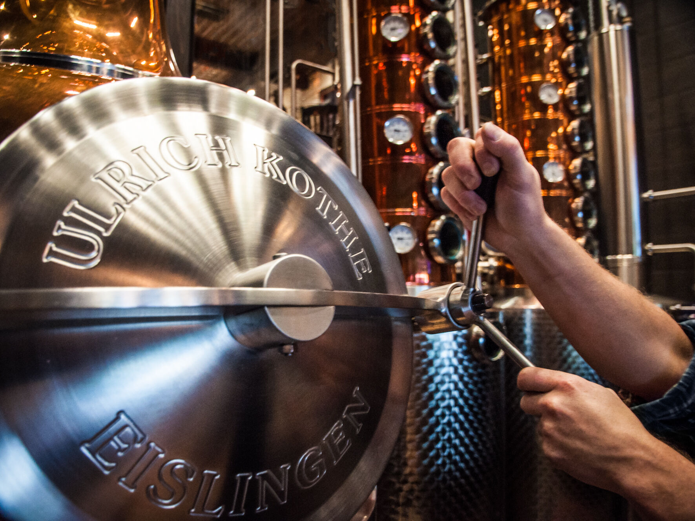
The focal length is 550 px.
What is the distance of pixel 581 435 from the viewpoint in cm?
83

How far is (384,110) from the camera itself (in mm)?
2078

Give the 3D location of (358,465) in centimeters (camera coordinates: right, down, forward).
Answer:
(1, 24, 63)

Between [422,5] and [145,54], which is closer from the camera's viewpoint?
[145,54]

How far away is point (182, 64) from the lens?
59.1 inches

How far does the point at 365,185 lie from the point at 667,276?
10.1 ft

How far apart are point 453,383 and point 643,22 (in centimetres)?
395

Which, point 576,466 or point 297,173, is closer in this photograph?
point 297,173

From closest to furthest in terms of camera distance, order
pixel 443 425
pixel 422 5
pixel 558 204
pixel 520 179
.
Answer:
1. pixel 520 179
2. pixel 443 425
3. pixel 422 5
4. pixel 558 204

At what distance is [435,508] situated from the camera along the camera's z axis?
5.73 feet

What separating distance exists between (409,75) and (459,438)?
52.8 inches

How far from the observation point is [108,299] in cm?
39

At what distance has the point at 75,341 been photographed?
0.44 metres

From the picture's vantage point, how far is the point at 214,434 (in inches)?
20.1

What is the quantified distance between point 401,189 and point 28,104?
157 cm

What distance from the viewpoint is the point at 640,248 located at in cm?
288

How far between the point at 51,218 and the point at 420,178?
1697mm

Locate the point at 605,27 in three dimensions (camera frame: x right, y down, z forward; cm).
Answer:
(145, -131, 306)

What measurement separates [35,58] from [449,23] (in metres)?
1.91

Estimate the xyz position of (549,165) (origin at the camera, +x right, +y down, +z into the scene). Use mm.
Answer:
(1088, -512, 2945)

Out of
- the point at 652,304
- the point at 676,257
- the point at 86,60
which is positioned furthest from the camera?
the point at 676,257

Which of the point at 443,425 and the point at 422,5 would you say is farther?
the point at 422,5

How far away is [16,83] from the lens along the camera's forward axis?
0.59 m
